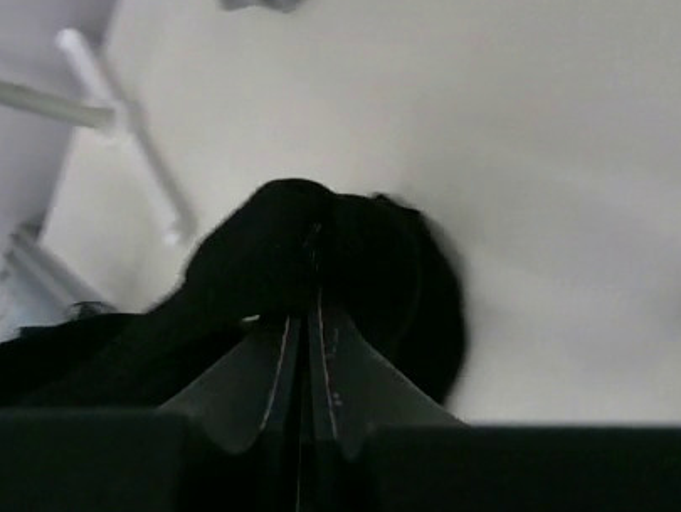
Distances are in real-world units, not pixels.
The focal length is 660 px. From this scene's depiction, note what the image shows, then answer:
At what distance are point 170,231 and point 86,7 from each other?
389mm

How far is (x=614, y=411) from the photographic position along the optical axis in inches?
16.63

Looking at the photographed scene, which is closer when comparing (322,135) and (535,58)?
(535,58)

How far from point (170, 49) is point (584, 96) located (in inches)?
18.49

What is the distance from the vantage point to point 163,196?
673mm

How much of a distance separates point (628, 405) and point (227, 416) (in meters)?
0.399

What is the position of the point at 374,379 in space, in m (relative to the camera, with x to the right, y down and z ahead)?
(0.004, 0.016, 0.089)

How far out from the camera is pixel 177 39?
2.348 ft

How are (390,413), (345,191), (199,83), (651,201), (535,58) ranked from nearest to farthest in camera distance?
(390,413) → (651,201) → (535,58) → (345,191) → (199,83)

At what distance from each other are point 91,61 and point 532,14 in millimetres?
546

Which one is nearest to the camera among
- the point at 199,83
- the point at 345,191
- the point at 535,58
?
the point at 535,58

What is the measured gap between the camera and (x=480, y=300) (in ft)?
1.578

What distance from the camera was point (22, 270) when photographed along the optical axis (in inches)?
34.13

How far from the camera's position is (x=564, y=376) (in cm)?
44.2

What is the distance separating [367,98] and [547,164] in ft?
0.556

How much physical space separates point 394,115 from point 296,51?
135 millimetres

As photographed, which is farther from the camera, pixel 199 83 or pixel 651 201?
pixel 199 83

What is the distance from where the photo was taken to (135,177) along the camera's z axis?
74.3 cm

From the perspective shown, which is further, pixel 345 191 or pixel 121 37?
pixel 121 37

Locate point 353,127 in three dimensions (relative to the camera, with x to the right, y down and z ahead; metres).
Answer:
(0.011, -0.111, 0.560)

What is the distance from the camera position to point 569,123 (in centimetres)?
45.1

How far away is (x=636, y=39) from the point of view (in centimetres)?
42.9

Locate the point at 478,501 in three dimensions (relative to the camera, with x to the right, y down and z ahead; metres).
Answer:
(0.006, 0.012, 0.032)
